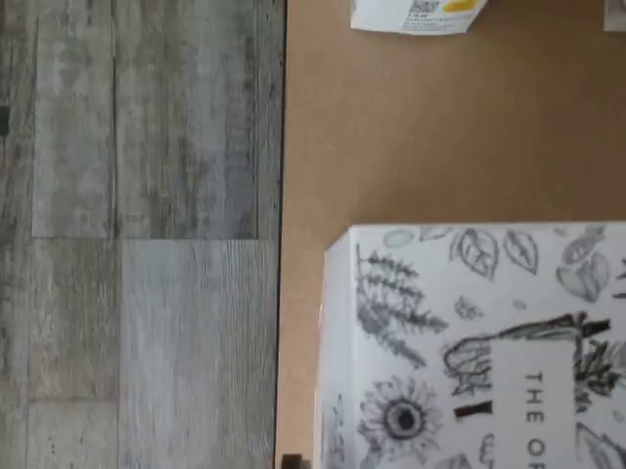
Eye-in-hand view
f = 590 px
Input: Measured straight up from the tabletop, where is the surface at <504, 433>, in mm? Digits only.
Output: 185
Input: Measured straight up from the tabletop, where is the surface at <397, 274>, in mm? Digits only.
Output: 181
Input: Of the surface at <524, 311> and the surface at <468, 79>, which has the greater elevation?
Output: surface at <524, 311>
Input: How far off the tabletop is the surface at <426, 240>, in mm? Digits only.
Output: 181
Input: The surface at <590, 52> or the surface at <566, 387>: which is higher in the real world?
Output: surface at <566, 387>
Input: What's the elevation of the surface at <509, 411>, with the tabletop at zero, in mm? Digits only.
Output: 184
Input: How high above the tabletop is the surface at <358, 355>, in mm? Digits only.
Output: 180
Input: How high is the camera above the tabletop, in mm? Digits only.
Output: 289
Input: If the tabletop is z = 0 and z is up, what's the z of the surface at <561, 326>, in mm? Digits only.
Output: 184
